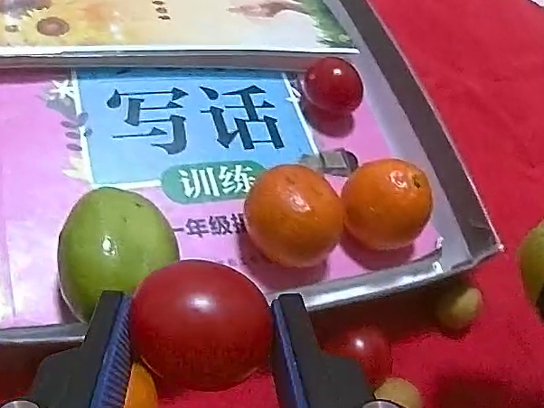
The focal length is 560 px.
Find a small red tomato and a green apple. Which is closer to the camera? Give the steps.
Small red tomato: pixel (370, 339), depth ≈ 21.0 cm
Green apple: pixel (115, 238), depth ≈ 18.0 cm
Compare the depths: 18.0 < 21.0
Answer: green apple
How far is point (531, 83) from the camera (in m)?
0.37
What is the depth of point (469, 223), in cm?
25.1
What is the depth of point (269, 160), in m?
0.27
